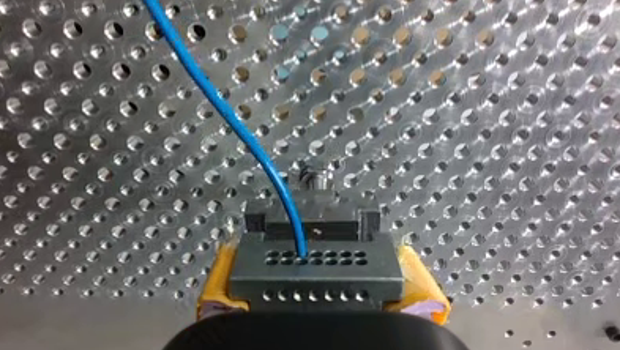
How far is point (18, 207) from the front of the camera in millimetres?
285

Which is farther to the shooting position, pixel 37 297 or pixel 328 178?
pixel 37 297

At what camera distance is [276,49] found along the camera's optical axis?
0.240 metres

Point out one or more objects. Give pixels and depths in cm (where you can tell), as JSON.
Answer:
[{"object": "connector", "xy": [316, 268], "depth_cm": 11.5}, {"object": "cable", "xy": [210, 98]}]

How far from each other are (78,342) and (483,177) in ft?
0.988

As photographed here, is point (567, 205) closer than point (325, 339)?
No

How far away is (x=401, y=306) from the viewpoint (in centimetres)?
11.3

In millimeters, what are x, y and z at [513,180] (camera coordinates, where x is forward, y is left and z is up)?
(273, -117, -3)

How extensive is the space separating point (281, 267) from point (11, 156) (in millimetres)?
228

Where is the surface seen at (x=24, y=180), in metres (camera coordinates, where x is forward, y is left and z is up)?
(0.277, 0.166, -0.003)

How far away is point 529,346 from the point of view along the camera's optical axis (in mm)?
338

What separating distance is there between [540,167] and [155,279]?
247 millimetres

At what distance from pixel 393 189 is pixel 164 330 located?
19.2 cm

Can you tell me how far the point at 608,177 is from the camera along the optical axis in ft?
0.892

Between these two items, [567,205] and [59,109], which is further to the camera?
[567,205]

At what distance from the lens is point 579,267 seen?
0.303 metres

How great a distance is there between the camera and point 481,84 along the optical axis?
24.8cm

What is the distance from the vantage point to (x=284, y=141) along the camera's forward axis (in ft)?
0.866
